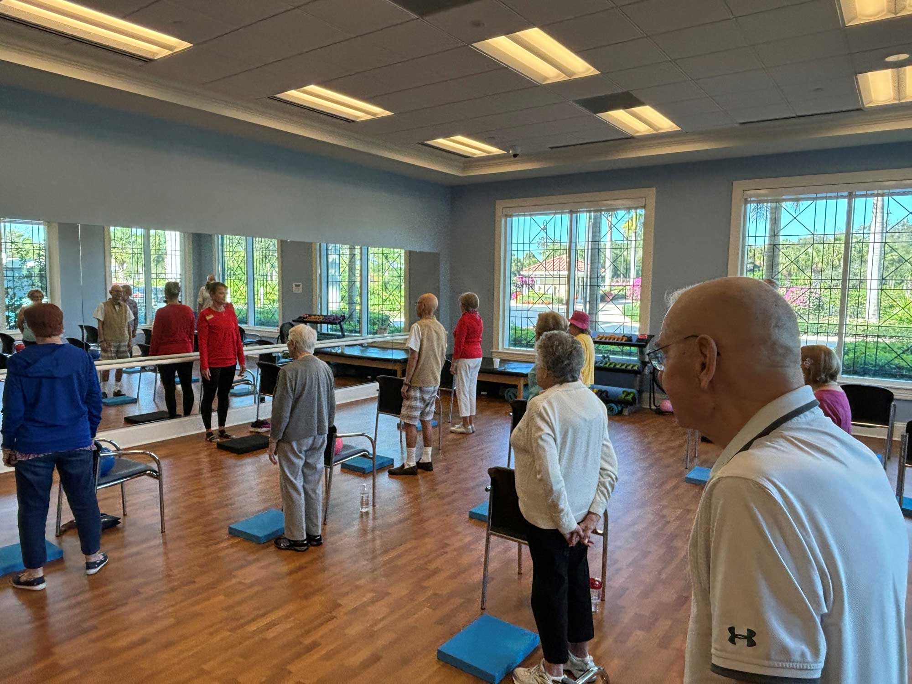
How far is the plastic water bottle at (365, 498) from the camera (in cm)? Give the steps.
Edge pixels: (365, 483), (365, 512)
True span ≈ 20.7 cm
Apparent span = 512 - 483 = 29 px
Focal length ≈ 610 px
Depth = focal length · true span / apparent span = 610 · 20.7 / 29 = 435.4 cm
